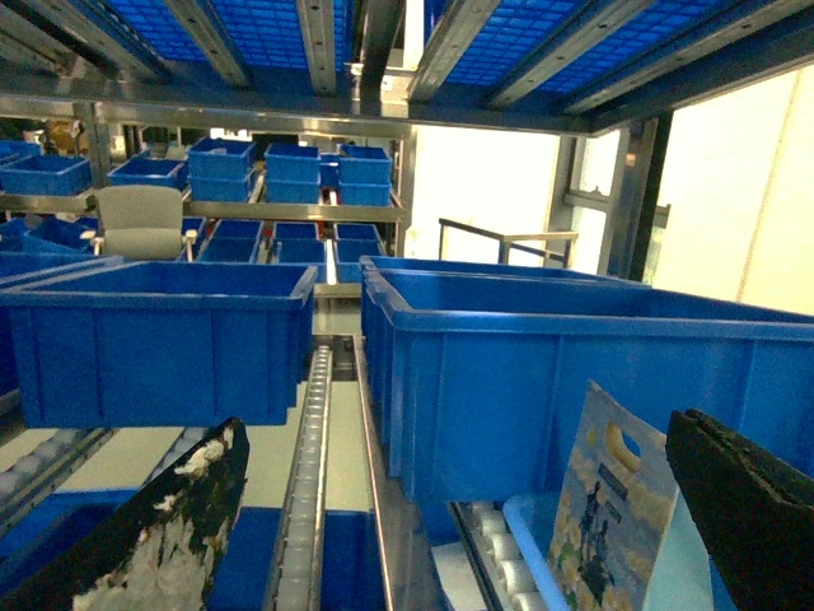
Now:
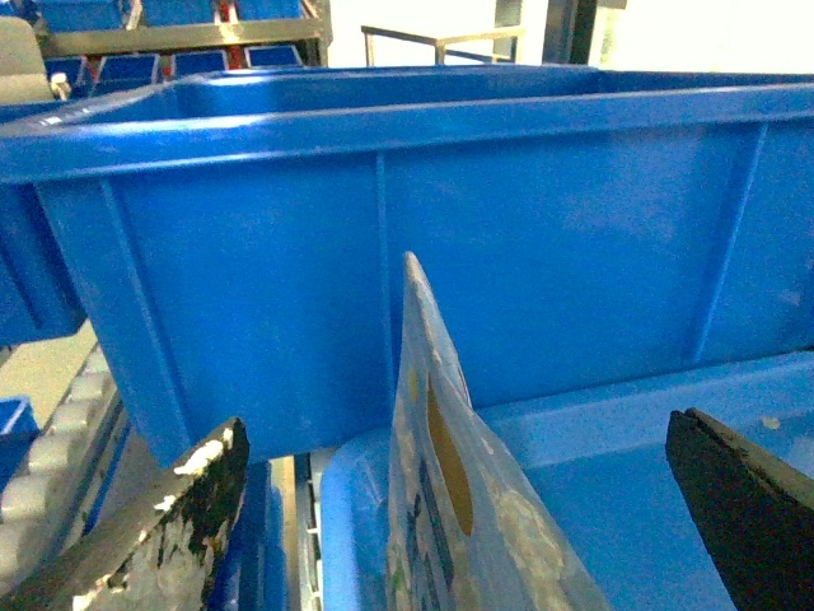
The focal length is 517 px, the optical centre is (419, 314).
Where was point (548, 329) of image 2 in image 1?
hidden
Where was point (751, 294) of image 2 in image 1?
[760, 440]
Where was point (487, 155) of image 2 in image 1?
[611, 342]
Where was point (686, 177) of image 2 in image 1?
[714, 364]
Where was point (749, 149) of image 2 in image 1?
[749, 352]
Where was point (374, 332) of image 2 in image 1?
[541, 429]
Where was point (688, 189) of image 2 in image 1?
[716, 370]
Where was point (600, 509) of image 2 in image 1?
hidden
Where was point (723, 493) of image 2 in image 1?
on the gripper
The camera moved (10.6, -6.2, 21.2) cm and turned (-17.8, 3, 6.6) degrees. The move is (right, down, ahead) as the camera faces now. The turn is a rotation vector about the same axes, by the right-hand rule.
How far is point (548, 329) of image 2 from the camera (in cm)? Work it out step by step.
In image 1: hidden, so can't triangulate
Estimated depth ~ 28.7 cm
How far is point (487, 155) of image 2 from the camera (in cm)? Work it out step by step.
In image 1: (611, 342)
Lens distortion: small
Without the rotation = (611, 342) rotated by (17.8, -3, -6.6) degrees = (580, 158)
Parallax in x = 580 - 487 = 93 px
Pixels from centre = 580 - 419 = 161 px
Depth = (focal length * move right - pixels from centre * move ahead) / parallax = (517 * 10.6 - 161 * 21.2) / 93 = (5480.2 - 3413.2) / 93 = 2067 / 93 = 22.2 cm
